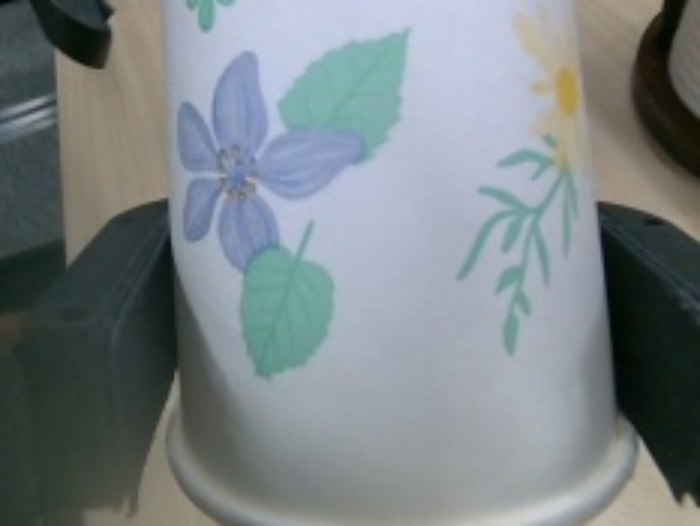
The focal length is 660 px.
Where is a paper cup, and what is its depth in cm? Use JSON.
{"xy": [401, 428], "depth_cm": 5.8}
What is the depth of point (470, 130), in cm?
5.8
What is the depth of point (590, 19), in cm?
25.6
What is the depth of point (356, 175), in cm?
5.7
